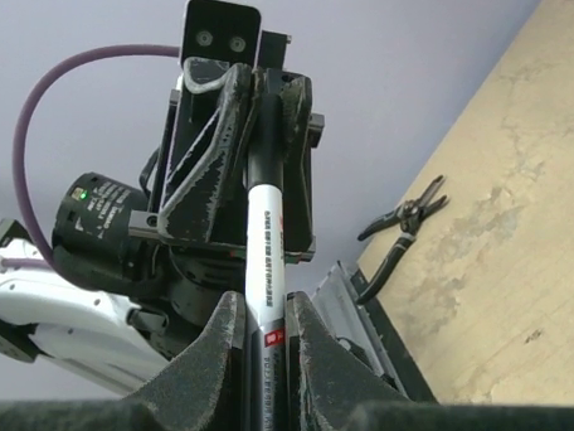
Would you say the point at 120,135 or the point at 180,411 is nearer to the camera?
the point at 180,411

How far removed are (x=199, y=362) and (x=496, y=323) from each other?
380mm

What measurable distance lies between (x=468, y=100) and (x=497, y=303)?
351 mm

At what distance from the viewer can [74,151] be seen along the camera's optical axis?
0.687 metres

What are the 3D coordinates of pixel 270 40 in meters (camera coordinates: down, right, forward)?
(-0.097, -0.010, 0.310)

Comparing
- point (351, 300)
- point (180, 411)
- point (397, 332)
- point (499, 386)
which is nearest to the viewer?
point (180, 411)

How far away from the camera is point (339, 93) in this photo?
27.26 inches

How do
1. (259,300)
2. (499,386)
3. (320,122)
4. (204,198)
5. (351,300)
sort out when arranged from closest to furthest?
(259,300) → (204,198) → (320,122) → (499,386) → (351,300)

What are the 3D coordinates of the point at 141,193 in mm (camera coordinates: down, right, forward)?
(-13, -86, 322)

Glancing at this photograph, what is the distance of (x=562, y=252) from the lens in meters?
0.408

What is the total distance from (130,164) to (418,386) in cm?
44.2

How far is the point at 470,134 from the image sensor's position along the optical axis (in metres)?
0.636

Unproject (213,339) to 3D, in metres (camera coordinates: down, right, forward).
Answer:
(0.025, -0.015, 0.109)

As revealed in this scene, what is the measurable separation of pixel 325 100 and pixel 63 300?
16.28 inches

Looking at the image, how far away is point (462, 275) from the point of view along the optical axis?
19.75 inches

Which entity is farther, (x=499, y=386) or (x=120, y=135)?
(x=120, y=135)

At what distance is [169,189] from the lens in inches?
8.89

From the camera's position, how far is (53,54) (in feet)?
2.135

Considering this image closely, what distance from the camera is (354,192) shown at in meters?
0.731

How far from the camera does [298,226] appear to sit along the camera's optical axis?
212 millimetres

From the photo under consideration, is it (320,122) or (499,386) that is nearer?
(320,122)

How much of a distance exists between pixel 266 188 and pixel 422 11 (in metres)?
0.588

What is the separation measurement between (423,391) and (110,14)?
21.01 inches
